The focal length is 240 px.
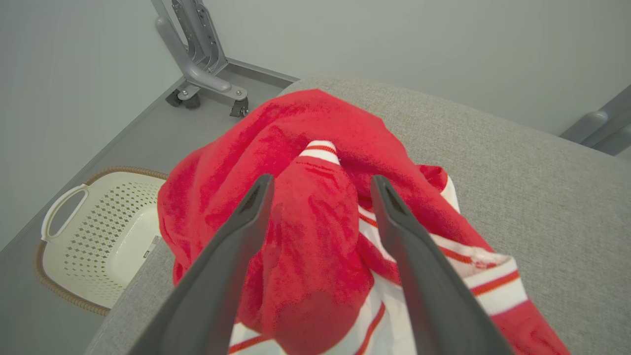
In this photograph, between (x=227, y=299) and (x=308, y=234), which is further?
(x=308, y=234)

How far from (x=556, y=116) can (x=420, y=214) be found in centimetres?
61.1

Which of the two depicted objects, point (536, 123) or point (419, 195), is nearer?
point (419, 195)

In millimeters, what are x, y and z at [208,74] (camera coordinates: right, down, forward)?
(-321, -286, 720)

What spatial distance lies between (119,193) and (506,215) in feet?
2.202

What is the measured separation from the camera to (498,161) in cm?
21.8

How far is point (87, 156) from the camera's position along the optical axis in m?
0.579

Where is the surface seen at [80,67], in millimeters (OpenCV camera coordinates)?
(-502, -219, 491)

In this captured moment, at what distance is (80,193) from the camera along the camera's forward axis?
49.7 cm

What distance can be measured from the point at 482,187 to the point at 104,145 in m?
0.801

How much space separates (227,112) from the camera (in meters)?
0.714

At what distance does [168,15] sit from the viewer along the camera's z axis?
62.4 centimetres

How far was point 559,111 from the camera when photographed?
0.485 m

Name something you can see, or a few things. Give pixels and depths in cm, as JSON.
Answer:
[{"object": "cream laundry basket", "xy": [99, 231], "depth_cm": 49.5}, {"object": "garment", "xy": [305, 221], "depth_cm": 10.5}]

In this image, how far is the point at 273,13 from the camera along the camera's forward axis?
2.027 ft

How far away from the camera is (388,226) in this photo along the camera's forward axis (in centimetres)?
8.4

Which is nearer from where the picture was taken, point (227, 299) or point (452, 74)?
point (227, 299)

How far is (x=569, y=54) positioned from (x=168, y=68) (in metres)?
0.921
